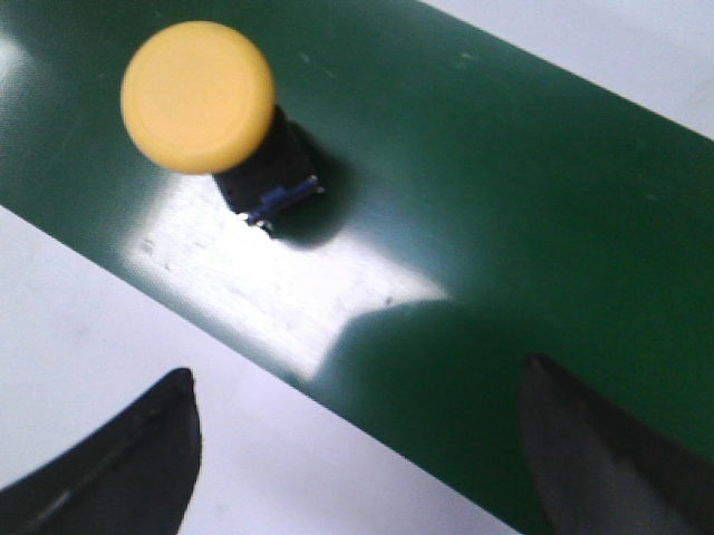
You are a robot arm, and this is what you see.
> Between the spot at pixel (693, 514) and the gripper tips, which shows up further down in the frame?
the spot at pixel (693, 514)
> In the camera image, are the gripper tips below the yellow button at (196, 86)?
yes
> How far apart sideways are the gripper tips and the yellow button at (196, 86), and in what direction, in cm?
left: 3.9 cm
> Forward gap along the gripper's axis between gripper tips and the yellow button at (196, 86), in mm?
35 mm
